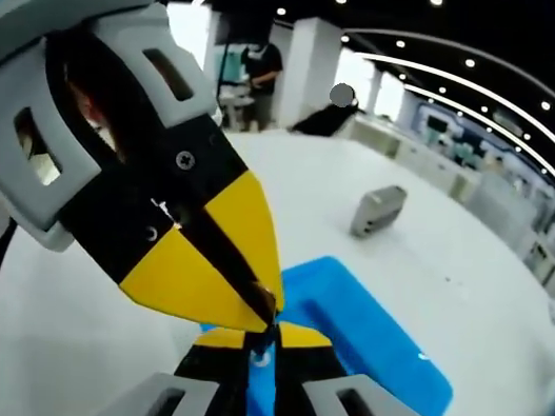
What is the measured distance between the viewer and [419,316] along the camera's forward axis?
0.208 metres

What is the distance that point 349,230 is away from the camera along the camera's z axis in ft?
1.102

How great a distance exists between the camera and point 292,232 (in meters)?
0.303

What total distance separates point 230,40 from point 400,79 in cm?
501.7

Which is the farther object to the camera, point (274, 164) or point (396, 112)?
point (396, 112)

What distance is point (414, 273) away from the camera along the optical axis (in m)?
0.276

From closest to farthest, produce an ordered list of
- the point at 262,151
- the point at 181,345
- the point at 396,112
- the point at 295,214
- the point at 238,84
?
the point at 181,345 < the point at 295,214 < the point at 262,151 < the point at 238,84 < the point at 396,112

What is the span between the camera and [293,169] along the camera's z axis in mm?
505

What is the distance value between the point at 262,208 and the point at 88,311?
200mm

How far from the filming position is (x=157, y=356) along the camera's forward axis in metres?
0.126

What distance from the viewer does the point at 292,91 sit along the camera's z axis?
11.420 feet

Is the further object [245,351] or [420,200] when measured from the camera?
[420,200]

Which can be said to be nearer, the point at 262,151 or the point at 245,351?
the point at 245,351

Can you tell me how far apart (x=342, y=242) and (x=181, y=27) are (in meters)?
3.923

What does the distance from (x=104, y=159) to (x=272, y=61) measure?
2.371 meters

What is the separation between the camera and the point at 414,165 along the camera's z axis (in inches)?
85.65

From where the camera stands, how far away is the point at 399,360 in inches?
4.82

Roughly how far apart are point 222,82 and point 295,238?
5.204 feet

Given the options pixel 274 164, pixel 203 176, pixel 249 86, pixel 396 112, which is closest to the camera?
pixel 203 176

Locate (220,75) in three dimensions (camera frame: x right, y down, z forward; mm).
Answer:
(-403, -987, 1394)

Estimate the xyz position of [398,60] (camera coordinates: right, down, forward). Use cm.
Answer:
(269.6, -318.5, 350.3)

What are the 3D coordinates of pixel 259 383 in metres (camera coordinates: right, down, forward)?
(-0.010, 0.128, 0.124)
